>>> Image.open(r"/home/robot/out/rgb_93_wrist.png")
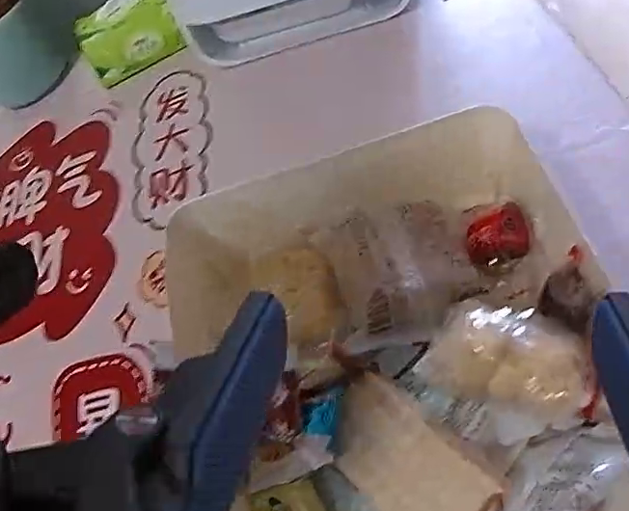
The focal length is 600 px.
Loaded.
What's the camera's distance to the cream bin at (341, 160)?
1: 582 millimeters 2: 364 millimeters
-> 2
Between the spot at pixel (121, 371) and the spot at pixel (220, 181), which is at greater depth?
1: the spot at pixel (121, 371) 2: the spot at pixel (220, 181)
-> 2
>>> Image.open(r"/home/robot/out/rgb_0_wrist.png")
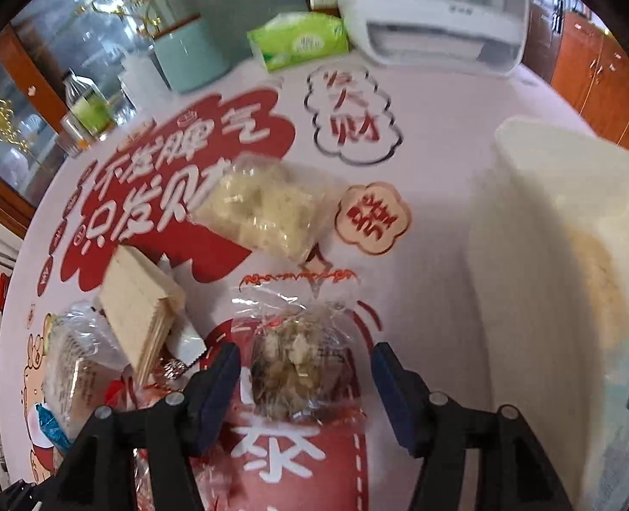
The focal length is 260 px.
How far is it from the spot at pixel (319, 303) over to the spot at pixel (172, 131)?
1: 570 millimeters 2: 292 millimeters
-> 2
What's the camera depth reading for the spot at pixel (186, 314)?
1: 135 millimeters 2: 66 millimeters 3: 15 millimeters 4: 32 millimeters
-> 1
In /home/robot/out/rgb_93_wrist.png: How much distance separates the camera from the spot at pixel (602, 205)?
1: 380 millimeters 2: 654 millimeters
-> 1
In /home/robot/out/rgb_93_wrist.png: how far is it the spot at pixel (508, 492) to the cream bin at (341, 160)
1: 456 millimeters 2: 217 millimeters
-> 2
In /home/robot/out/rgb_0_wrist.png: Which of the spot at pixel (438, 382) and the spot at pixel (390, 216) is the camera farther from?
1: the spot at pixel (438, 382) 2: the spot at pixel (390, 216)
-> 2
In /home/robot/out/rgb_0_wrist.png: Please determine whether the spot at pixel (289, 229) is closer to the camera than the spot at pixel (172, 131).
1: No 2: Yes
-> 2
